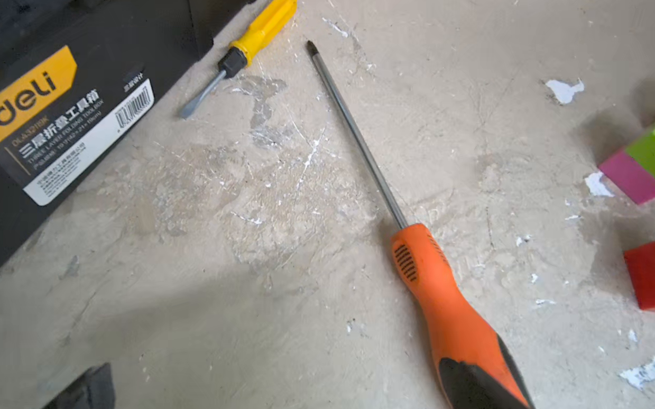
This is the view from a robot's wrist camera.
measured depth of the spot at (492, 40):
0.29 m
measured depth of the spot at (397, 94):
0.26 m
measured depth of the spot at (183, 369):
0.17 m
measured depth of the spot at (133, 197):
0.19 m
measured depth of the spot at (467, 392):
0.10 m
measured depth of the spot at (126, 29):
0.16 m
